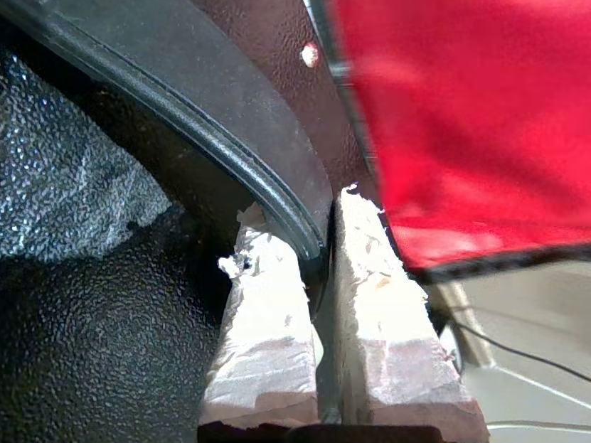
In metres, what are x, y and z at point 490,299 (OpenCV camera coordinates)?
(0.218, 0.089, 0.523)

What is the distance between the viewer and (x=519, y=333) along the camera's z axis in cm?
55.7

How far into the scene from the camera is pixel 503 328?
566 millimetres

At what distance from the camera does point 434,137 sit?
0.897 ft

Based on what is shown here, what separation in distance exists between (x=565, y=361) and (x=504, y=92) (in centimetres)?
44.9

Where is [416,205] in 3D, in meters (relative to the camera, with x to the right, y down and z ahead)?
(0.078, -0.010, 0.302)

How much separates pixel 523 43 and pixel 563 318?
361mm

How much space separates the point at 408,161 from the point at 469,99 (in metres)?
0.052

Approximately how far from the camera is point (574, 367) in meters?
0.561

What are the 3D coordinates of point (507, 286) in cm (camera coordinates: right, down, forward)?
(21.8, 6.8, 48.2)

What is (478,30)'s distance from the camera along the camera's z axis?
22.1 cm

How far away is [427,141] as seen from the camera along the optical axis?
0.907 ft

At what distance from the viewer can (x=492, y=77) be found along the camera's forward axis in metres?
0.237

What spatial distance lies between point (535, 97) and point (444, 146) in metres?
0.054

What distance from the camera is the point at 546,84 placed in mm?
232

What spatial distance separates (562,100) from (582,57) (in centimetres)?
2.4

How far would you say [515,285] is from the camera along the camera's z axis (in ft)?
1.552
